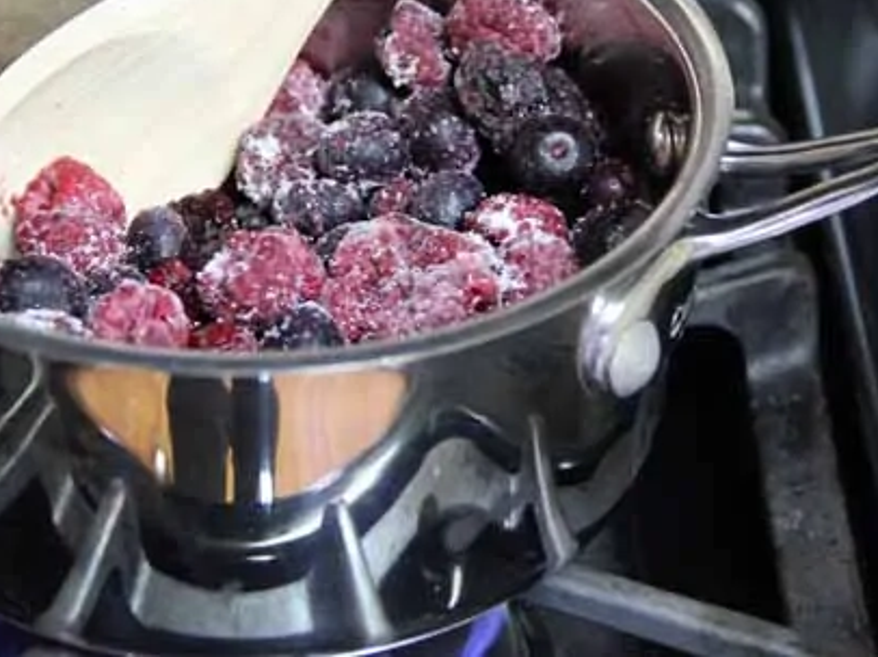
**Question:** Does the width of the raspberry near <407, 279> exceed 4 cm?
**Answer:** no

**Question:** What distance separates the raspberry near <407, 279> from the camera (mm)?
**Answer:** Close to 561 mm.

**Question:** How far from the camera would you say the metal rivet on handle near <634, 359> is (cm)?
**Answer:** Approximately 51.8 cm.

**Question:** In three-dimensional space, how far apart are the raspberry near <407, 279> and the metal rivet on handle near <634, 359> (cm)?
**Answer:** About 5.6 cm, straight-line.

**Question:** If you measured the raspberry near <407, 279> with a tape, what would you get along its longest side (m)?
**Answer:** It's 0.029 m long.

